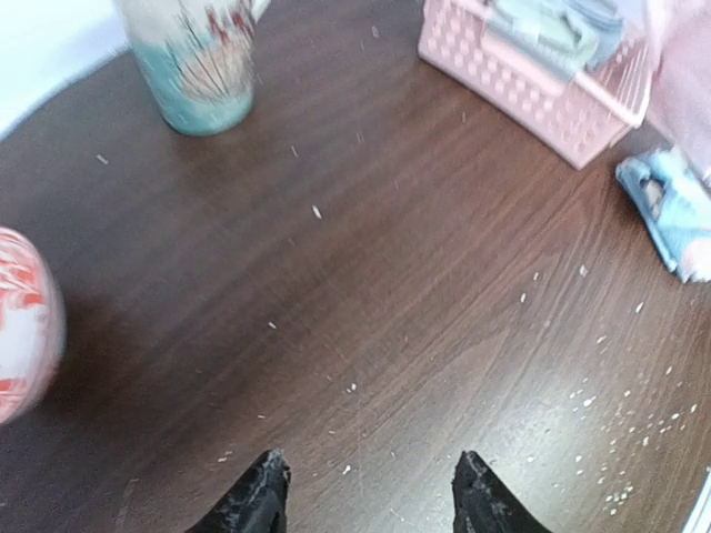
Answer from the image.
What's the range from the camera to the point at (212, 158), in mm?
Approximately 243 millimetres.
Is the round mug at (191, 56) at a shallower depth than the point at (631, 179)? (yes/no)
Yes.
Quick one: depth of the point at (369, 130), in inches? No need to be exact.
Around 11 inches.
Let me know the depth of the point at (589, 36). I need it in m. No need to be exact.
I'd say 0.30 metres.
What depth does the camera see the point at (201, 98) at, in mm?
216 millimetres.
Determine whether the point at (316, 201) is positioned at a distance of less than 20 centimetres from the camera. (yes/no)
No.
